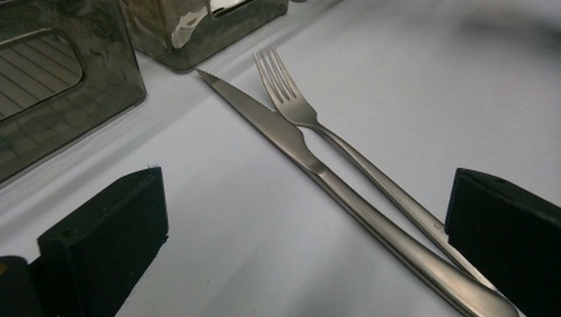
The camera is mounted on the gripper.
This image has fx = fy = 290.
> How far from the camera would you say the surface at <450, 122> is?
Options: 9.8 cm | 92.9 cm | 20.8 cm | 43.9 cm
20.8 cm
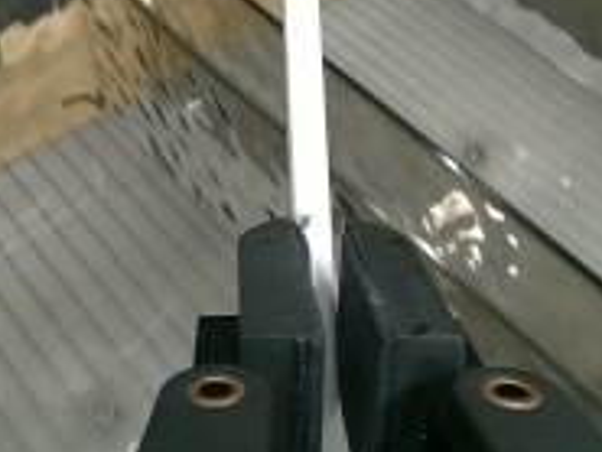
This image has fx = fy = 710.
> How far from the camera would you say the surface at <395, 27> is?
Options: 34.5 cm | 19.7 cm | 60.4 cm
34.5 cm
